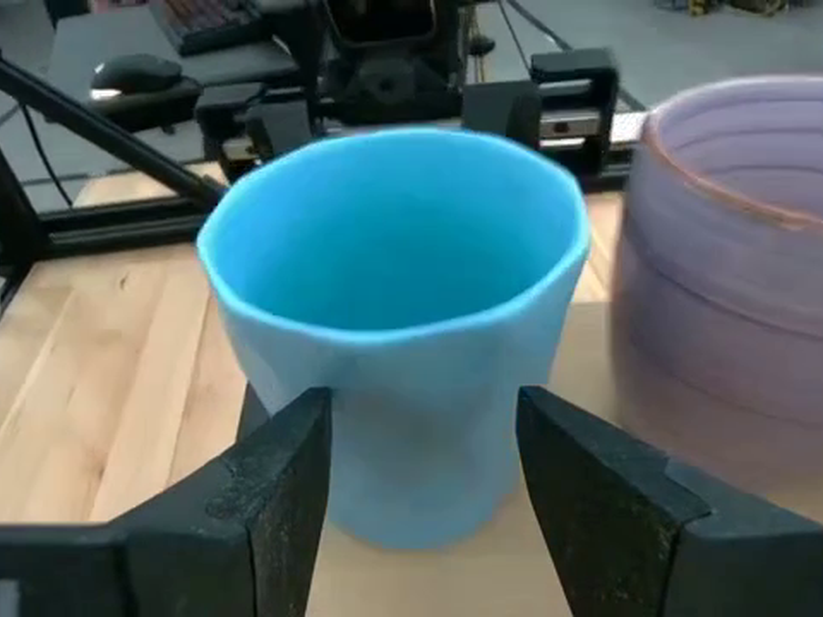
### After a quarter turn to the right, which edge would the ribbed purple mug at pixel <772, 293> be closer to, the bottom or top?
bottom

### Suppose wrapping paper unrolled sideways across the frame reached the blue mug at pixel <395, 242> first and the ribbed purple mug at pixel <772, 293> second. Which edge, right or left, did it start at?
left

### Sorting items by how far they are from the camera, closest first, does the ribbed purple mug at pixel <772, 293> come after the blue mug at pixel <395, 242>?
no

